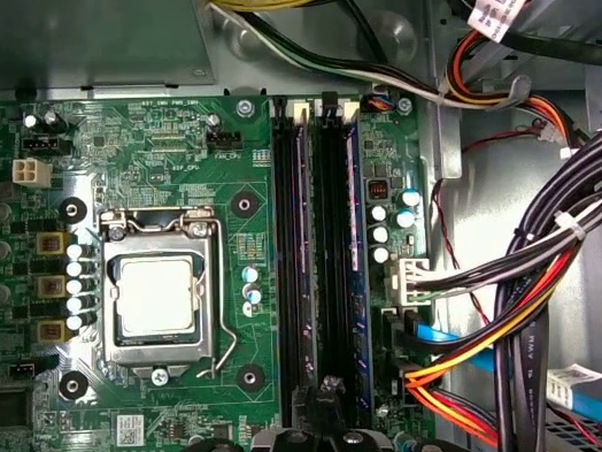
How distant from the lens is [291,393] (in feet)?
0.631

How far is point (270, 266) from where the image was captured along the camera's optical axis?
0.201m

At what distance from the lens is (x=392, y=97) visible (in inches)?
8.03

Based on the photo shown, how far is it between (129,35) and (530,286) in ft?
0.554

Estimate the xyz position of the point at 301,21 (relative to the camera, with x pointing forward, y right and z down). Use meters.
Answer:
(0.222, 0.000, -0.100)

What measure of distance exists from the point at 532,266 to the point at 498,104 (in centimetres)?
7.5

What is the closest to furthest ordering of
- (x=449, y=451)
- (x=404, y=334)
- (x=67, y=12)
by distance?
(x=449, y=451) < (x=67, y=12) < (x=404, y=334)

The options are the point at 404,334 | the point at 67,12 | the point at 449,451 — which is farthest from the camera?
the point at 404,334

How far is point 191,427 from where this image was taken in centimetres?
19.2

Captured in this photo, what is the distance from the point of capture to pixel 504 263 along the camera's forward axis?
15.8cm

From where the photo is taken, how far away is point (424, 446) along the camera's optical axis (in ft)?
0.357

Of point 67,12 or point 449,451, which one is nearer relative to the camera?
point 449,451

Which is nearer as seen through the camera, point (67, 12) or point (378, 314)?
point (67, 12)

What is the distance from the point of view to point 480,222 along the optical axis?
22.7 cm

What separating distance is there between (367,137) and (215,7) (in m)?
0.088

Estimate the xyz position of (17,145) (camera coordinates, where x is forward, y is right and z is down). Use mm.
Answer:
(196, -125, -35)

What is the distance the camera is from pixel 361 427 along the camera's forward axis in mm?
186

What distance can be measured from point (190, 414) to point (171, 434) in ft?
0.036

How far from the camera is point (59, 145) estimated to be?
18.8cm

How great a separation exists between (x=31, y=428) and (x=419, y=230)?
0.187 meters

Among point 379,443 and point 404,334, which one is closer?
point 379,443

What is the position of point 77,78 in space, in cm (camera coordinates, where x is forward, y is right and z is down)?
(20.1, -10.0, -6.6)

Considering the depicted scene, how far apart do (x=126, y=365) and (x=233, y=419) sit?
0.051 m
